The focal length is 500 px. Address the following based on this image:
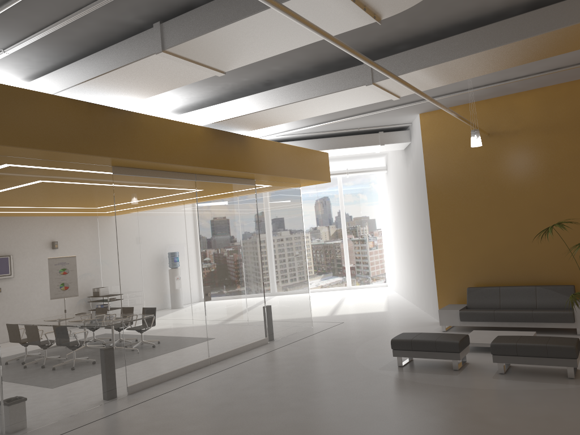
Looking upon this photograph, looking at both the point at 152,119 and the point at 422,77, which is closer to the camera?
the point at 422,77

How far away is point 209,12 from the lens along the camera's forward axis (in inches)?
196

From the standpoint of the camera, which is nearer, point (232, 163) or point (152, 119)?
point (152, 119)

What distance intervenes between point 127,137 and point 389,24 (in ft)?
12.4

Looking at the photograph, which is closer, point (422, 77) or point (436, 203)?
point (422, 77)

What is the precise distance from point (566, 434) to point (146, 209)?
607 cm

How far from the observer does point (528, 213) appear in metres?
9.74

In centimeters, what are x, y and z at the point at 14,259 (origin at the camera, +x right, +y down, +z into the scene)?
(-328, 50, 598)

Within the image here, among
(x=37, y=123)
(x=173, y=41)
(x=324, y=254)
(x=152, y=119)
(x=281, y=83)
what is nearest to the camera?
(x=173, y=41)

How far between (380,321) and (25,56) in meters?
8.62

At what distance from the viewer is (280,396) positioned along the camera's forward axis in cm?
647

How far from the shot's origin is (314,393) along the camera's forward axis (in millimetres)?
6475

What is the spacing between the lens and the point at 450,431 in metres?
4.89

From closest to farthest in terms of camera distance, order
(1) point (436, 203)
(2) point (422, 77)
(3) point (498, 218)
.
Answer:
(2) point (422, 77) → (3) point (498, 218) → (1) point (436, 203)

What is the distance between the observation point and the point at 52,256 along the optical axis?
251 inches

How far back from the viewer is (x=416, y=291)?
13055 millimetres

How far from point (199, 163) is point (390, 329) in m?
5.22

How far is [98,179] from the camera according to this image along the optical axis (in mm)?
7072

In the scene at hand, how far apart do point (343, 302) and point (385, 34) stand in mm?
10215

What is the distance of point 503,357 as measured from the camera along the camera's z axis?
657cm

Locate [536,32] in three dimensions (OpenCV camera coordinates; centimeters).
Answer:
(280, -211, 571)

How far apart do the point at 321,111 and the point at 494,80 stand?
329 cm

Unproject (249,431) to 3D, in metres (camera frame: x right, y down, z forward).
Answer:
(-0.43, 2.27, 5.34)
